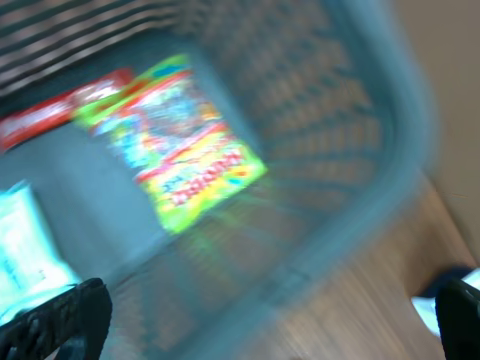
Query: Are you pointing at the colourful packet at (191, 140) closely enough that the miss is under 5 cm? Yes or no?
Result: no
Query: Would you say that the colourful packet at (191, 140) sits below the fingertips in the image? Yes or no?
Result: no
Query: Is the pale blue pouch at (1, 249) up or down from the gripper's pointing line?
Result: down
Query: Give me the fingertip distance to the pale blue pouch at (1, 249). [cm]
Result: 35.7 cm
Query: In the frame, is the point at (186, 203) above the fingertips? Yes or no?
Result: yes
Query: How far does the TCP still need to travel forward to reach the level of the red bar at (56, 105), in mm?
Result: 283 mm
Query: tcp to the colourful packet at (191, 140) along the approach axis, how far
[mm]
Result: 300 mm
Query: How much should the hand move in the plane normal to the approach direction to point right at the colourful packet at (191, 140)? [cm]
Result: left 10.2 cm, down 5.6 cm
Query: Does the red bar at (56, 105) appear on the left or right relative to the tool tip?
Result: left
